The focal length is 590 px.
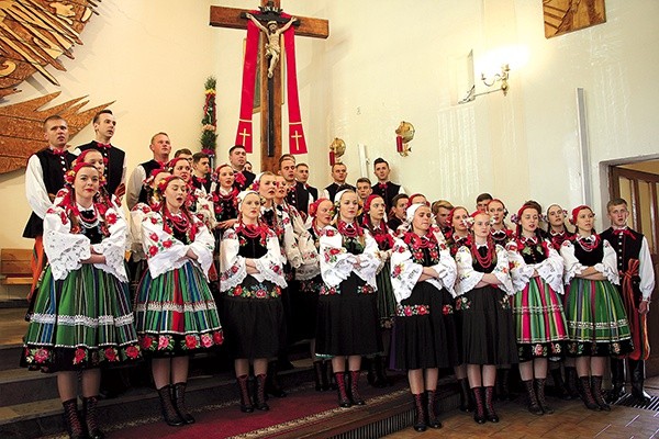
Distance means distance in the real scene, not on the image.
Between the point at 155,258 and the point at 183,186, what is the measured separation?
478 millimetres

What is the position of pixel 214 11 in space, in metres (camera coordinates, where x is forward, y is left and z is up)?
(6.17, 1.20, 2.18)

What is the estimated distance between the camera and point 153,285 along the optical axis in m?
3.34

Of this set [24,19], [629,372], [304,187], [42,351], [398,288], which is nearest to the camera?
[42,351]

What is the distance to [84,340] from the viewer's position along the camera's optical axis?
2.93m

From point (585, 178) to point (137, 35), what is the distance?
5767 mm

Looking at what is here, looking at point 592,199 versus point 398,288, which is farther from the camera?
point 592,199

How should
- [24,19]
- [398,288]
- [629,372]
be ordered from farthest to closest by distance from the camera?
[24,19] → [629,372] → [398,288]

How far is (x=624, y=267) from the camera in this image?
4582 mm

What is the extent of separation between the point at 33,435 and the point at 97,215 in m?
1.19

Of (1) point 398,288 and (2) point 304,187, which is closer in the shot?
(1) point 398,288

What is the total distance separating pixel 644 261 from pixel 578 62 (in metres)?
1.89

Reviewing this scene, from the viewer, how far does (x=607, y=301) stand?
427cm

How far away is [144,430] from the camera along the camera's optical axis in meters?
3.27

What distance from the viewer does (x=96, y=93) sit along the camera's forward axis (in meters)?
7.21

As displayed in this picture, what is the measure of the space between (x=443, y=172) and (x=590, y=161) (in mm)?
1492

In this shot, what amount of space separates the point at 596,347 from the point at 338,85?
14.7 ft

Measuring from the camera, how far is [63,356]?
9.44 ft

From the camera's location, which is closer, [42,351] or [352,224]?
[42,351]

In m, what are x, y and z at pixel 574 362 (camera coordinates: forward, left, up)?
(4.49, -1.87, -1.09)

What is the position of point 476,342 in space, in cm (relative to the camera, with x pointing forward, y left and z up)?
(385, -96, -81)

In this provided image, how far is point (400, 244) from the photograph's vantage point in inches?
152

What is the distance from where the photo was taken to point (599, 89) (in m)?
5.13
